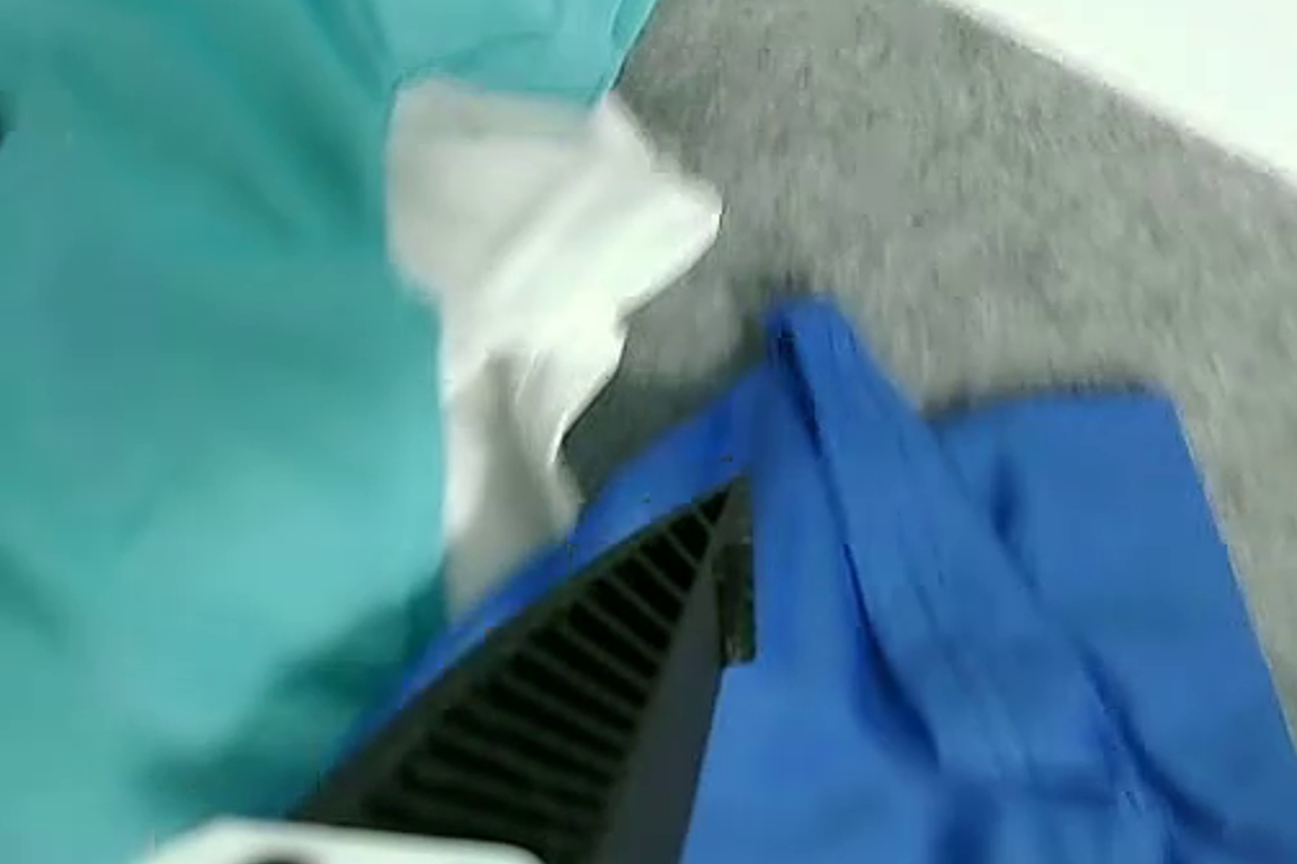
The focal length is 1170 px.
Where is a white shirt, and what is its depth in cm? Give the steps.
Position in the image: (529, 284)
Edges: (553, 101), (553, 537)
Size in the image = 537 - 101 = 436 px
Actual size ≈ 8.7 cm
Distance = focal length · actual size / size in the image = 1170 · 8.7 / 436 = 23.3 cm
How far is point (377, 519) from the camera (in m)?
0.204
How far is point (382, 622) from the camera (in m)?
0.204
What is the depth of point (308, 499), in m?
0.200
